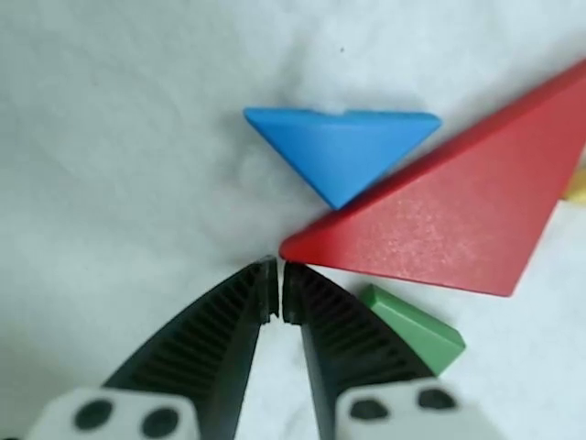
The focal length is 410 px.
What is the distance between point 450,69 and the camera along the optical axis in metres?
0.104

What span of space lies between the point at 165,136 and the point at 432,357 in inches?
3.99

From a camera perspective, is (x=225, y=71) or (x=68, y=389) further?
(x=68, y=389)

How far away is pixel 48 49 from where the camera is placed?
0.100 meters

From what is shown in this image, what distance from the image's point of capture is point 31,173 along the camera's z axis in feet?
0.365

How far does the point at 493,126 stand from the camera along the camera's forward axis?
0.104 meters

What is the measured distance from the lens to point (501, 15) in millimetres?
99

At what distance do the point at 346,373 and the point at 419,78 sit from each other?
0.073 meters

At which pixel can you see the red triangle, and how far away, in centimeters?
(449,225), 11.1 centimeters

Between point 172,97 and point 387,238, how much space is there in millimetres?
67

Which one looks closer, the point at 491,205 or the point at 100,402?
the point at 100,402

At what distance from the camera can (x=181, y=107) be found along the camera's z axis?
4.17 inches

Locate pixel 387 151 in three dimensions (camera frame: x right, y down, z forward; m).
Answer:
(0.021, -0.017, 0.103)

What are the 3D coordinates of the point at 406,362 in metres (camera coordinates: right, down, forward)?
(0.022, 0.030, 0.088)

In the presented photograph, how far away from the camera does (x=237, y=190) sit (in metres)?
0.115

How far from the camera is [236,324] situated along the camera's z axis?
0.100 m

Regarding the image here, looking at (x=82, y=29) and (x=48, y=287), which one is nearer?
(x=82, y=29)

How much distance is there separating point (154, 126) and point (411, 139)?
6.6cm

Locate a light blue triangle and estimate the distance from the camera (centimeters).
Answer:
[343, 147], 10.1 centimeters
